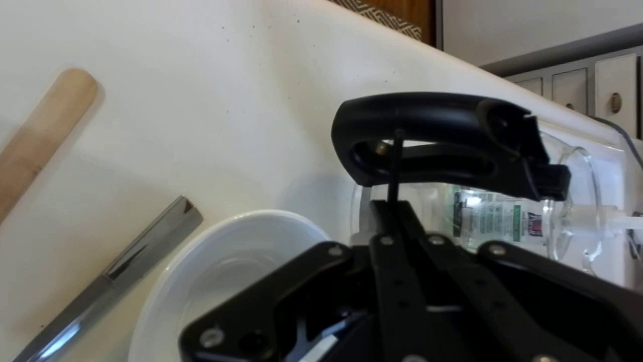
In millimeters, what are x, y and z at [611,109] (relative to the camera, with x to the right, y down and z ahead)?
(1123, -289, 1443)

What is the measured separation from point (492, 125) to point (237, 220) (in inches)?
5.63

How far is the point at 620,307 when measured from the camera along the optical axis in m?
0.094

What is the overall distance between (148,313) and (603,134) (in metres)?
0.937

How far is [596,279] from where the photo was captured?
4.19 inches

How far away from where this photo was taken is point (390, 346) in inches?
2.89

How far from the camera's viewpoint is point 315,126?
10.43 inches

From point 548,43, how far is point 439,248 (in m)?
1.789

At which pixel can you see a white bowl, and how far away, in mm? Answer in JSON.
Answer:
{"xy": [216, 277], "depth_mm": 212}

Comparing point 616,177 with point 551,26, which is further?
point 551,26

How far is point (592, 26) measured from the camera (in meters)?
1.431

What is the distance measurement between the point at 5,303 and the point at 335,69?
0.762 feet

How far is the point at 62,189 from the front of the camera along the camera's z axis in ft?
0.548

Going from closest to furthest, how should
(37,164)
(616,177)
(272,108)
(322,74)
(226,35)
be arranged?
(37,164) < (226,35) < (272,108) < (322,74) < (616,177)

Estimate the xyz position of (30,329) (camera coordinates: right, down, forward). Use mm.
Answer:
(-126, 62, 158)

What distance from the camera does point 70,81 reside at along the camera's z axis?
17.0 cm

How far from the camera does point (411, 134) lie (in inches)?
7.99

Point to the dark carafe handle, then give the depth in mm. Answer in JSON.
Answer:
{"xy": [432, 118], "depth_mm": 194}

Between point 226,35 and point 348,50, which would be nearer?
point 226,35
